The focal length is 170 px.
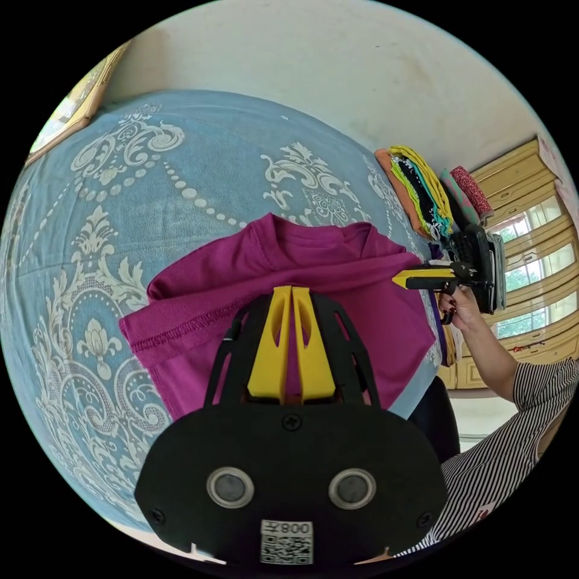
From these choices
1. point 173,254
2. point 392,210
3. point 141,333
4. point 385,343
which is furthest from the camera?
point 392,210

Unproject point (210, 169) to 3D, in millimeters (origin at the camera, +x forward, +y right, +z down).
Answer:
(212, -132, -203)

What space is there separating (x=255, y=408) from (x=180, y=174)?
30.6 centimetres

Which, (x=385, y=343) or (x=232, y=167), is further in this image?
(x=385, y=343)

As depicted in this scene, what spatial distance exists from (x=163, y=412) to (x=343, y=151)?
78.9 cm

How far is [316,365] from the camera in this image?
71 mm

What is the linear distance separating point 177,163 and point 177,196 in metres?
0.08

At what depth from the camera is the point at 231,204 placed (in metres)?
0.22

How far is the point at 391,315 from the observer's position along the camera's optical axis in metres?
0.33

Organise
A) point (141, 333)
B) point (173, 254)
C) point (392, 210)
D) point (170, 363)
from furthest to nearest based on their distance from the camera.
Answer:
point (392, 210)
point (173, 254)
point (170, 363)
point (141, 333)

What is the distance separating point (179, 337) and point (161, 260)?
0.10 m

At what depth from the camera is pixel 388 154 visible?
0.57 meters

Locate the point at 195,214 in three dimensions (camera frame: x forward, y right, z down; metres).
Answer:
(0.192, -0.129, -0.108)

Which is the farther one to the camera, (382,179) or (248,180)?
(382,179)

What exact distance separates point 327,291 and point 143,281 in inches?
9.67

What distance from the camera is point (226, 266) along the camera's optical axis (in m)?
0.19

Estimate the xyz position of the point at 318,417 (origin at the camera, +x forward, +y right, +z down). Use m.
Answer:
(0.048, 0.009, 0.041)

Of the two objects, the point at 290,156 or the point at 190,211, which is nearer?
the point at 190,211

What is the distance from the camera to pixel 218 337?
0.525 feet

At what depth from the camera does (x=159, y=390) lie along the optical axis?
0.13 metres

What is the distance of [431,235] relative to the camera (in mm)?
610

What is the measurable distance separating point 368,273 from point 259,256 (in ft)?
0.70

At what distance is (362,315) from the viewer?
0.28 m
